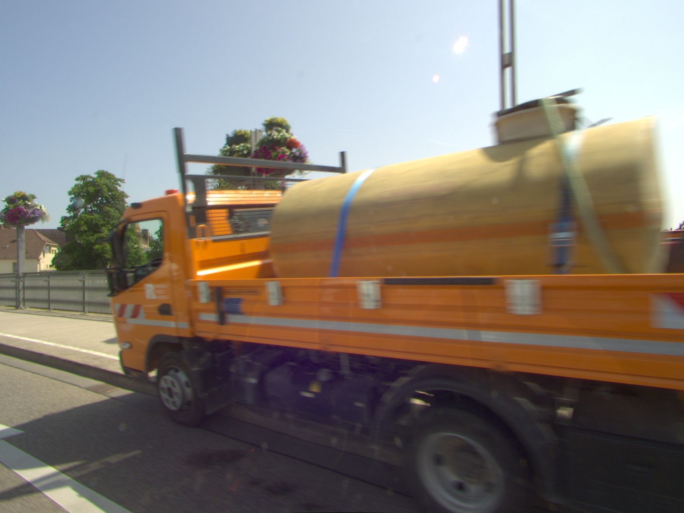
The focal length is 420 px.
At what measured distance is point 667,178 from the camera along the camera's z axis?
6.79ft

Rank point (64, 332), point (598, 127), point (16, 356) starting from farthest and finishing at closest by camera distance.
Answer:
point (64, 332) > point (16, 356) > point (598, 127)

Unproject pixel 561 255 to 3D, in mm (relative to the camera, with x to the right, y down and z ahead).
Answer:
(1100, -6, 2116)

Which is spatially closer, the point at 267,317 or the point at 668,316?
the point at 668,316

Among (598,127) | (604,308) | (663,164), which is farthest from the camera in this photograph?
(598,127)

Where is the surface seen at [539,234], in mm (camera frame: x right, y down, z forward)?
(1056, -115, 2259)

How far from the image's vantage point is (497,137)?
116 inches

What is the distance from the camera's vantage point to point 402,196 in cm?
277

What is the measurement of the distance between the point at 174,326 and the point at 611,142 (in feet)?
11.6

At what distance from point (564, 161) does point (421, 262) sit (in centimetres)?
96

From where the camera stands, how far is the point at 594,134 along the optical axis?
2.43 m

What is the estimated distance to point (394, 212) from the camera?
2745mm

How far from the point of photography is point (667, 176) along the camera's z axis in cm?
218

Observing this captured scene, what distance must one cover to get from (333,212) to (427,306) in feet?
3.70

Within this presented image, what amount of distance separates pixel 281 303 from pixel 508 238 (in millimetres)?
1429

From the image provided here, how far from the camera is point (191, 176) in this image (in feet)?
10.7

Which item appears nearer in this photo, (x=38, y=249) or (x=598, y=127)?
(x=598, y=127)

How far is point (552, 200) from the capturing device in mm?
2247

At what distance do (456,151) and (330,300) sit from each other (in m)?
1.32

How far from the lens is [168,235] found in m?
3.74

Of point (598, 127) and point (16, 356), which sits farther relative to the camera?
point (16, 356)

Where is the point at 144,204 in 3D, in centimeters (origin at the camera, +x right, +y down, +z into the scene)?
(-189, -47, 400)

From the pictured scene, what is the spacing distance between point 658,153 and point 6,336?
10.9 meters
